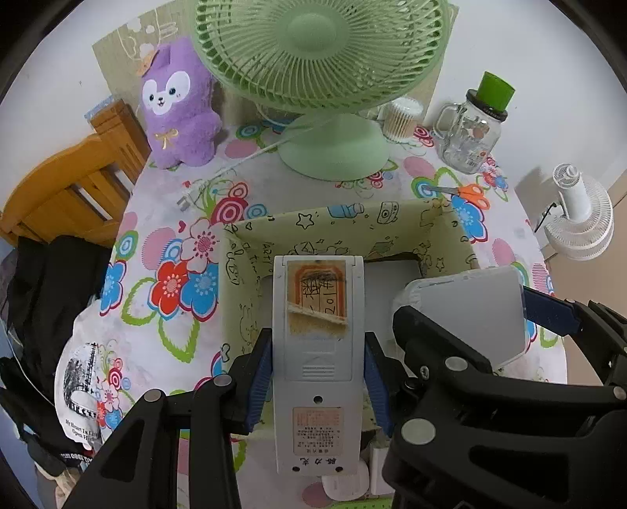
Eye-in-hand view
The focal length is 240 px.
Query: point (x=130, y=363) or point (x=153, y=222) nearer to camera
Result: point (x=130, y=363)
Query: Say the depth of point (x=151, y=306). Report lengths in centimeters.
Result: 24.7 cm
Query: Point (x=364, y=347) and point (x=156, y=372): how much farther off is the second one in centimeters?
Result: 11.3 cm
Query: If I'm looking through this camera, how far away is point (x=212, y=340) in centimeters?
Result: 23.5 cm
Query: What's the camera's distance to point (x=110, y=289) in centimeters?
Result: 25.2 cm
Query: what's the real distance point (x=110, y=289) to point (x=212, y=340)
Report lengths in centimeters.
Result: 19.1 cm
